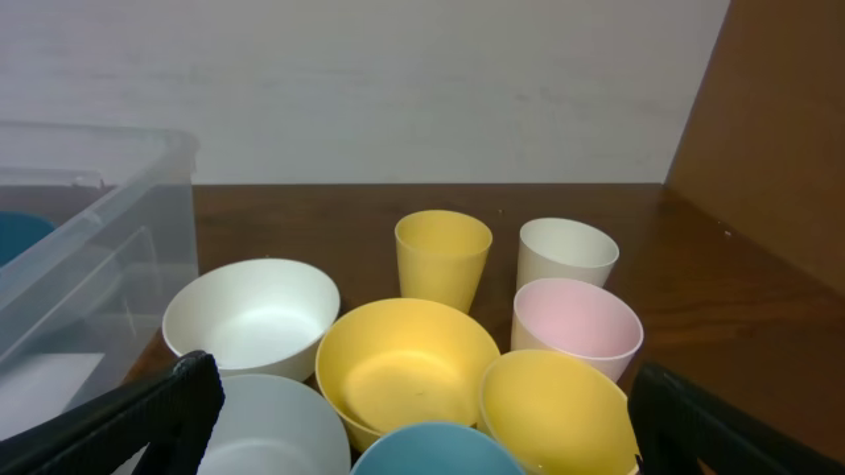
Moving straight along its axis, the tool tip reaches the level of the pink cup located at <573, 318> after 184 mm.
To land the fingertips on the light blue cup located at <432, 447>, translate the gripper 6 mm to the right, 97 mm down and 64 mm forward.
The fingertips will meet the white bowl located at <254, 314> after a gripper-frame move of 138 mm to the left, 136 mm down and 224 mm forward.
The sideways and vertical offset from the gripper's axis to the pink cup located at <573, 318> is 110 mm to the right and 110 mm down.
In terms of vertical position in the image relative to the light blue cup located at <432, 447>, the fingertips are further up.
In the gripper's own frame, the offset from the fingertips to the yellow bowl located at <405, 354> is 11 mm to the left, 151 mm down and 193 mm forward.
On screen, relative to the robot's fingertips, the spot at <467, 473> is lower.
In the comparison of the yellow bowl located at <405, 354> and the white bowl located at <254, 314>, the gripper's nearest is the yellow bowl.
